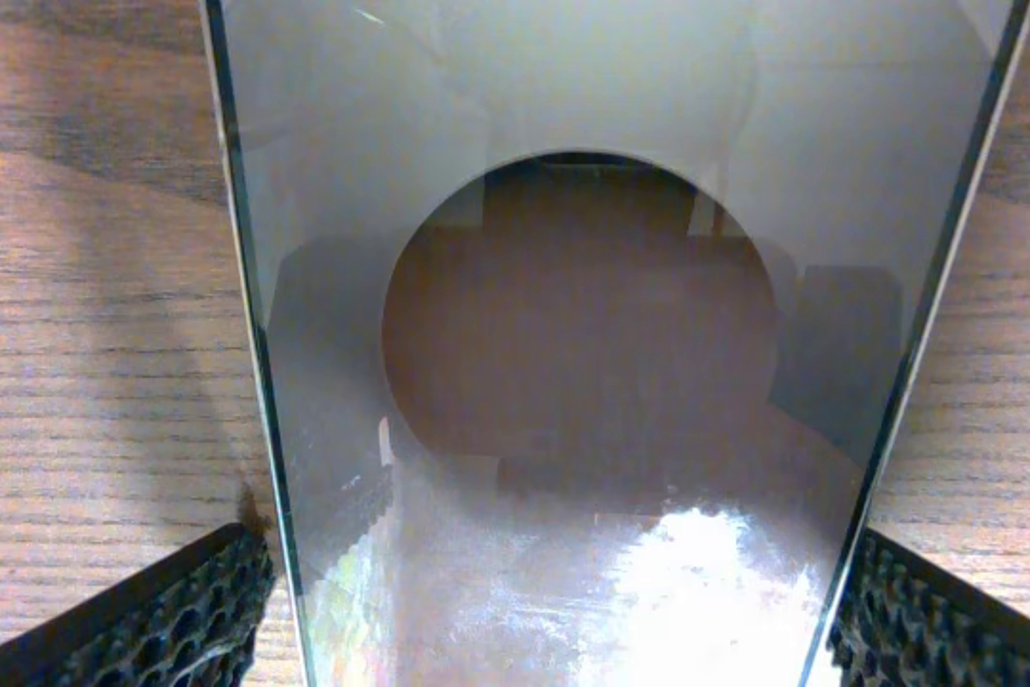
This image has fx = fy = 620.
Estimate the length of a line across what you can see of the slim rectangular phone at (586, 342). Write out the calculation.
Actual span ≈ 8.2 cm
Edge pixels: (252, 342), (922, 342)
Span in the image = 922 - 252 = 670 px
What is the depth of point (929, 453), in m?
0.087
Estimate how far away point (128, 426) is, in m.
0.087
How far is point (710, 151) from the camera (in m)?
0.066
